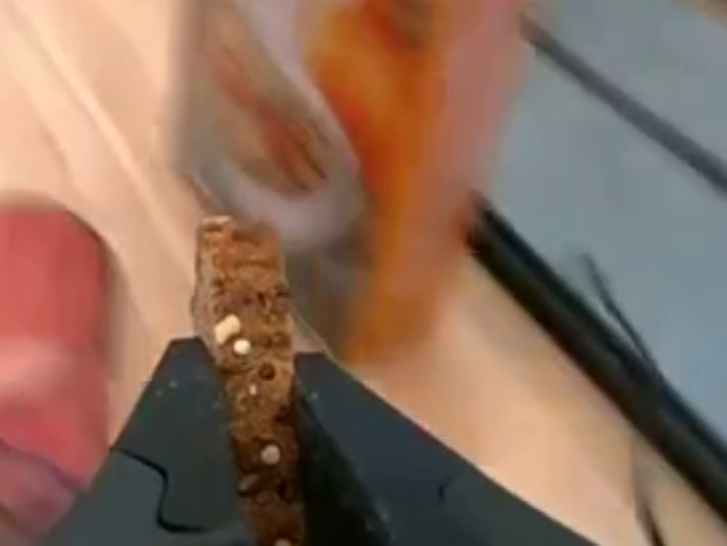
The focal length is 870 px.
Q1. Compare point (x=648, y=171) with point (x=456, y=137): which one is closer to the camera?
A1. point (x=456, y=137)

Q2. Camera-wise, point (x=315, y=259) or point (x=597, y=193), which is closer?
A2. point (x=315, y=259)

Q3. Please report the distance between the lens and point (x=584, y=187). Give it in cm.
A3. 184.0

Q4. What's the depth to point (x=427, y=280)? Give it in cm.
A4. 43.5

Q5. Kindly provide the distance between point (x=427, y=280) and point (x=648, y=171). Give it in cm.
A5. 156.6

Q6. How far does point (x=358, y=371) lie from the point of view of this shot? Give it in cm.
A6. 46.9

